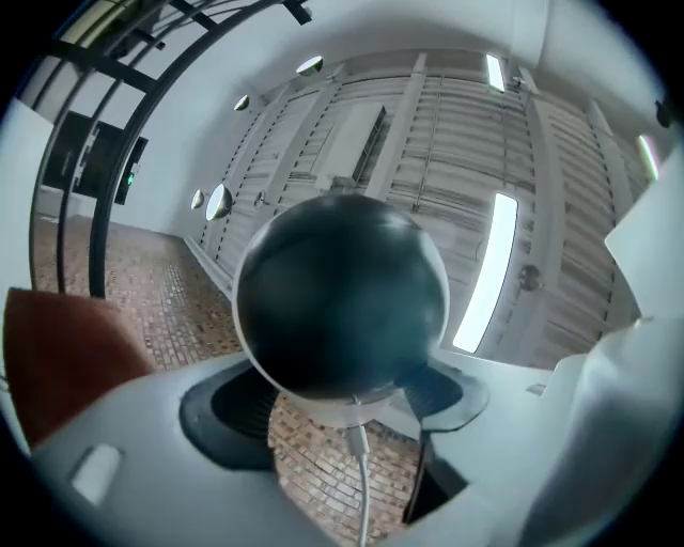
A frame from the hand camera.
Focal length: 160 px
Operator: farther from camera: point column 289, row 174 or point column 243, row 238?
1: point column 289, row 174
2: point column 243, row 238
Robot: 2
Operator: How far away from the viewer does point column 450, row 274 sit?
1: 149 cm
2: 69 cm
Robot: 1
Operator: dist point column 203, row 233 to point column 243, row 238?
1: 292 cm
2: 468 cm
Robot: 1
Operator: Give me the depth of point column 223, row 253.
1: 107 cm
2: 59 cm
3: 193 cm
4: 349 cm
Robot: 4
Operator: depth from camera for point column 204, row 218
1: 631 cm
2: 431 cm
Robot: 2
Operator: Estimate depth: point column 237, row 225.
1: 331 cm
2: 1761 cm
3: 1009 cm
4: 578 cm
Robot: 1
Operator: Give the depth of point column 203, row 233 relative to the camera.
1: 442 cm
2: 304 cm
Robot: 1
